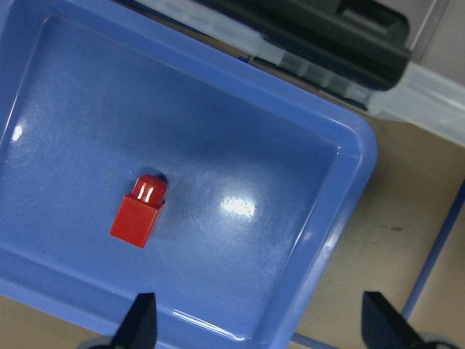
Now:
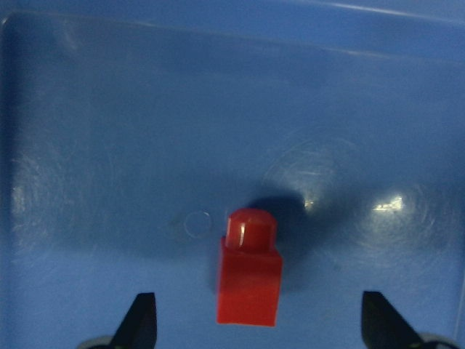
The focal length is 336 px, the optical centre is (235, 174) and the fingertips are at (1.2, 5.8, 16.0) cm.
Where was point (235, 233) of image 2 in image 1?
[138, 187]
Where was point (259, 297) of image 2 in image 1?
[138, 227]
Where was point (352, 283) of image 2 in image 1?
[209, 247]
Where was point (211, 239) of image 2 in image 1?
[127, 188]
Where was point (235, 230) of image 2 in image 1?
[139, 186]
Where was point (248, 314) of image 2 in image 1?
[129, 235]
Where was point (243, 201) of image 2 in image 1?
[153, 173]
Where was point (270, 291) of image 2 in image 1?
[145, 226]
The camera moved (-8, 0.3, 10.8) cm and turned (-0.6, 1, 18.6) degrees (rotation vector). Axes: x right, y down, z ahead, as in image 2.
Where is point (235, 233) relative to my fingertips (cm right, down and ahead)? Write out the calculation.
In image 1: (138, 187)
Lens distortion: small
Without the rotation = (138, 187) rotated by (0.6, -1, -18.6) degrees = (141, 215)
Parallax in x = 141 - 235 = -94 px
Pixels from centre = 141 - 235 = -94 px
Depth = (focal length * move right - pixels from centre * move ahead) / parallax = (336 * (-8) - (-94) * 10.8) / (-94) = (-2688 - (-1015.2)) / (-94) = -1672.8 / (-94) = 17.8 cm
Right of the camera = (x - centre x) * depth / focal length = (235 - 235) * 17.8 / 336 = 0.0 cm
Down from the camera = (y - centre y) * depth / focal length = (233 - 174) * 17.8 / 336 = 3.1 cm
Offset = (right, down, depth) - fingertips = (0.0, 3.1, 17.8) - (1.2, 5.8, 16.0) = (-1.2, -2.7, 1.8) cm
Between the fingers? no
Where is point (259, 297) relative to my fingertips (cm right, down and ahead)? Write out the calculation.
In image 1: (138, 227)
Lens distortion: small
Without the rotation = (138, 227) rotated by (0.6, -1, -18.6) degrees = (153, 253)
Parallax in x = 153 - 259 = -106 px
Pixels from centre = 153 - 235 = -82 px
Depth = (focal length * move right - pixels from centre * move ahead) / parallax = (336 * (-8) - (-82) * 10.8) / (-106) = (-2688 - (-885.6)) / (-106) = -1802.4 / (-106) = 17.0 cm
Right of the camera = (x - centre x) * depth / focal length = (259 - 235) * 17.0 / 336 = 1.2 cm
Down from the camera = (y - centre y) * depth / focal length = (297 - 174) * 17.0 / 336 = 6.2 cm
Offset = (right, down, depth) - fingertips = (1.2, 6.2, 17.0) - (1.2, 5.8, 16.0) = (0.0, 0.4, 1.0) cm
Between the fingers? maybe
